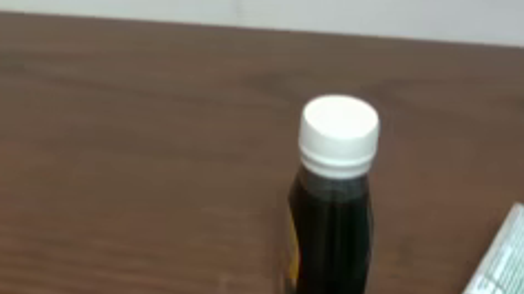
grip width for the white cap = 2.9 centimetres
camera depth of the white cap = 26.8 centimetres
